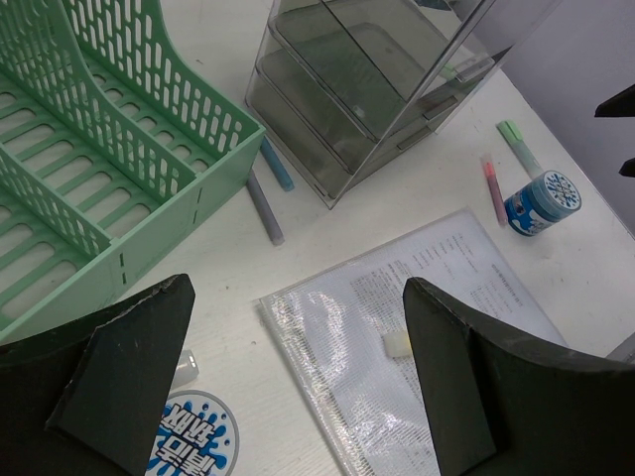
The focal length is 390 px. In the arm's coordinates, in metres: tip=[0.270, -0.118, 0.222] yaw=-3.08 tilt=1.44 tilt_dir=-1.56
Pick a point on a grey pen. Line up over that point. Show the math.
Grey pen: at (265, 207)
Spot straight below the gripper: (213, 386)
Offset right in the image ≈ 0.028 m
Offset up in the image ≈ 0.176 m
Image right, in the arm's axes = (cos(yaw), sin(yaw)) = (cos(-3.08), sin(-3.08)) = (-0.998, -0.062)
Image up, in the arm's axes = (-sin(yaw), cos(yaw)) = (0.062, -0.998)
Move = offset right × image right + offset up × image up = 0.028 × (-0.998, -0.062) + 0.176 × (0.062, -0.998) = (-0.017, -0.177) m
New position = tip + move = (0.270, -0.118) + (-0.017, -0.177) = (0.253, -0.295) m
Length of the move = √((-0.017)² + (-0.177)²) = 0.178 m
Lined up before the move (within 0.02 m)? 0.178 ≥ 0.02, so no
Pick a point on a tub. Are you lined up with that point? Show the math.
Tub: at (193, 436)
Spot straight below the gripper: (213, 386)
Offset right in the image ≈ -0.017 m
Offset up in the image ≈ -0.042 m
Image right, in the arm's axes = (cos(yaw), sin(yaw)) = (cos(-3.08), sin(-3.08)) = (-0.998, -0.062)
Image up, in the arm's axes = (-sin(yaw), cos(yaw)) = (0.062, -0.998)
Move = offset right × image right + offset up × image up = -0.017 × (-0.998, -0.062) + (-0.042) × (0.062, -0.998) = (0.014, 0.043) m
New position = tip + move = (0.270, -0.118) + (0.014, 0.043) = (0.284, -0.075) m
Length of the move = √(0.014² + 0.043²) = 0.045 m
Lined up (within 0.02 m)? 0.045 ≥ 0.02, so no
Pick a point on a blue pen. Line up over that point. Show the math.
Blue pen: at (276, 164)
Spot straight below the gripper: (213, 386)
Offset right in the image ≈ 0.035 m
Offset up in the image ≈ 0.234 m
Image right, in the arm's axes = (cos(yaw), sin(yaw)) = (cos(-3.08), sin(-3.08)) = (-0.998, -0.062)
Image up, in the arm's axes = (-sin(yaw), cos(yaw)) = (0.062, -0.998)
Move = offset right × image right + offset up × image up = 0.035 × (-0.998, -0.062) + 0.234 × (0.062, -0.998) = (-0.020, -0.236) m
New position = tip + move = (0.270, -0.118) + (-0.020, -0.236) = (0.250, -0.354) m
Length of the move = √((-0.020)² + (-0.236)²) = 0.237 m
Lined up before the move (within 0.02 m)? 0.237 ≥ 0.02, so no
